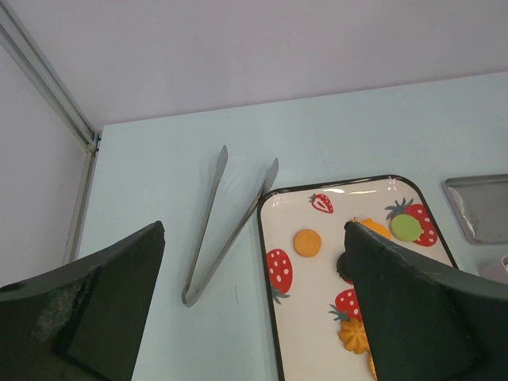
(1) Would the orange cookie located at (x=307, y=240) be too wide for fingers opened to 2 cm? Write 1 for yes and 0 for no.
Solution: 1
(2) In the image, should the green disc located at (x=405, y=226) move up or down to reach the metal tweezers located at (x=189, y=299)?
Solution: down
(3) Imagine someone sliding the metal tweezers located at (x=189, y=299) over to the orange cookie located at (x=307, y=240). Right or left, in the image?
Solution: right
